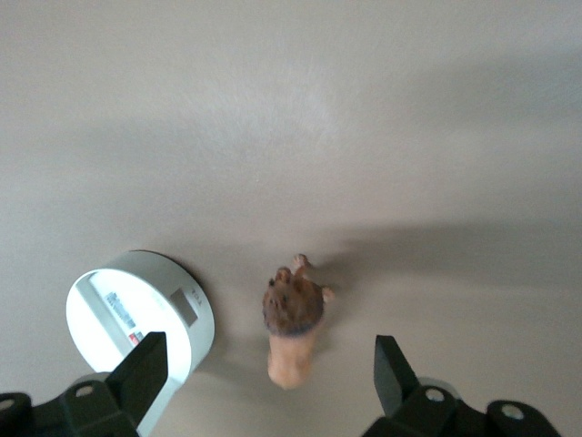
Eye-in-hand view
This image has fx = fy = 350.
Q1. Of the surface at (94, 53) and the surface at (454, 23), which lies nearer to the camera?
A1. the surface at (454, 23)

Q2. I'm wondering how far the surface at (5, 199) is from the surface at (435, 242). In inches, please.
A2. around 14.4 in

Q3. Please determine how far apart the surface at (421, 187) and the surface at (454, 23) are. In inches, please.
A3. around 3.5 in

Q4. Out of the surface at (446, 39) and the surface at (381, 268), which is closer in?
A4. the surface at (446, 39)

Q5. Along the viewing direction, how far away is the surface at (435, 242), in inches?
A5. around 8.8 in

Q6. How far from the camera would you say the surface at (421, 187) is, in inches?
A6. around 8.5 in

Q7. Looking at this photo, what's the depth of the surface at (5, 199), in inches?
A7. around 12.5 in

